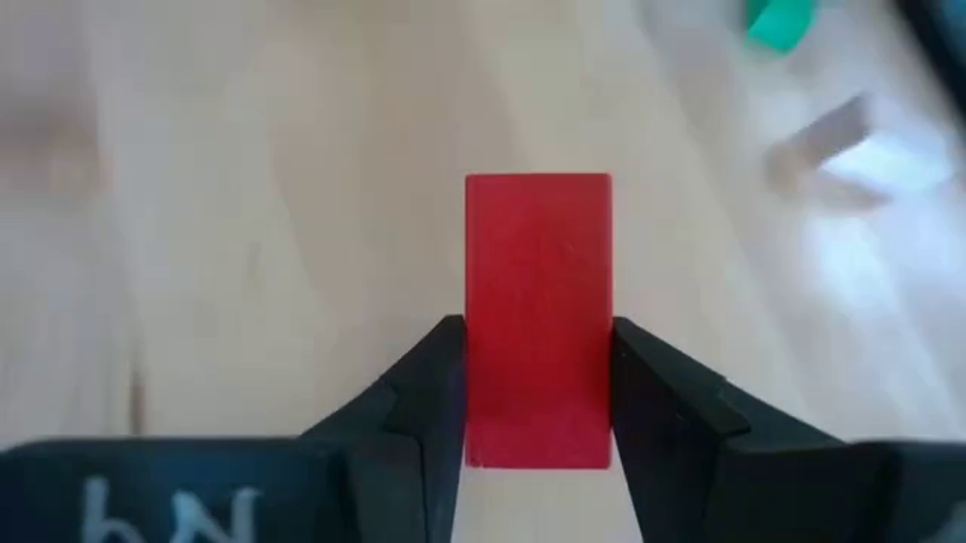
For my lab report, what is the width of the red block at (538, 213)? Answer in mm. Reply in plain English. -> To fit around the red block at (538, 213), the fingers should spread 29 millimetres.
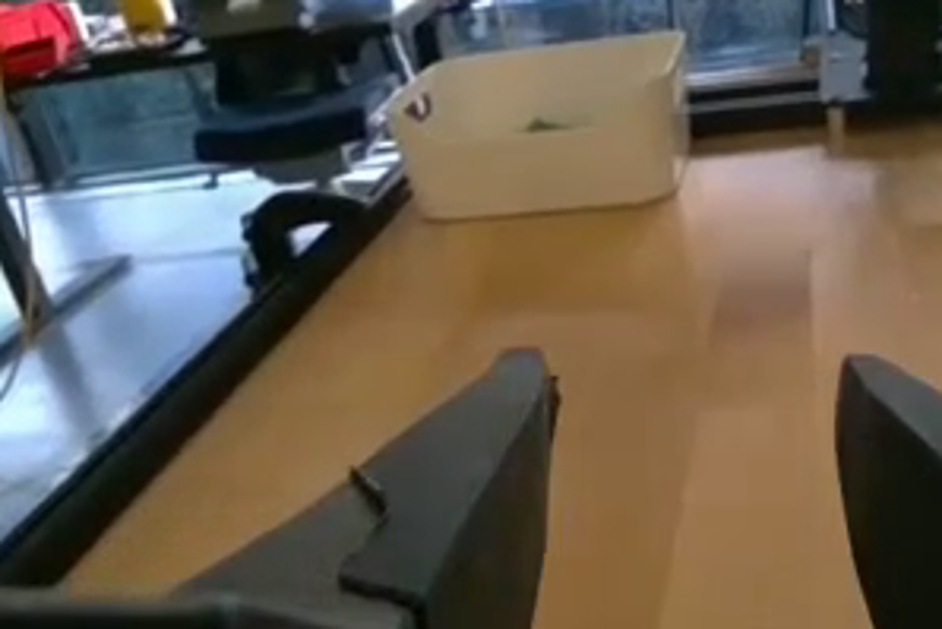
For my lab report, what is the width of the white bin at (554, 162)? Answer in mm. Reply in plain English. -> To fit around the white bin at (554, 162), the fingers should spread 191 millimetres.
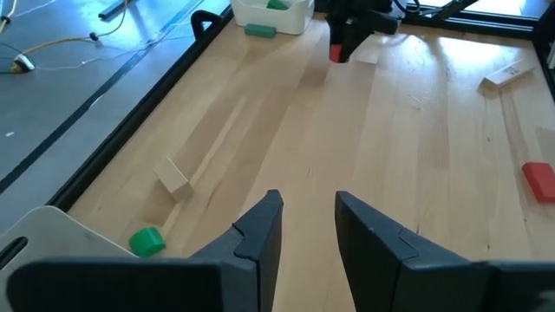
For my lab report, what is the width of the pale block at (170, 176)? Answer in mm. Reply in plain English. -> To fit around the pale block at (170, 176), the fingers should spread 28 millimetres.
